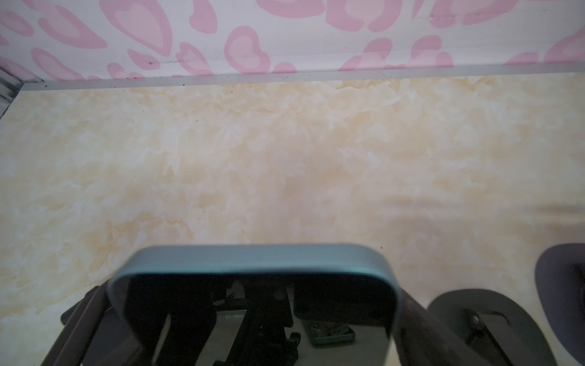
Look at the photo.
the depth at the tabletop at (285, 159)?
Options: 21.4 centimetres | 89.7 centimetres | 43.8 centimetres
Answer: 21.4 centimetres
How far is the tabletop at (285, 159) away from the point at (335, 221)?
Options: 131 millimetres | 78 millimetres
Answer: 78 millimetres
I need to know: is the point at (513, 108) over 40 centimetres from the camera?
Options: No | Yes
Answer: No
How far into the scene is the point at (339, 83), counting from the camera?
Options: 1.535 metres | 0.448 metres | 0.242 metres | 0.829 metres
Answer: 0.242 metres
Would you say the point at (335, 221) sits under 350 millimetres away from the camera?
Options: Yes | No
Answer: Yes
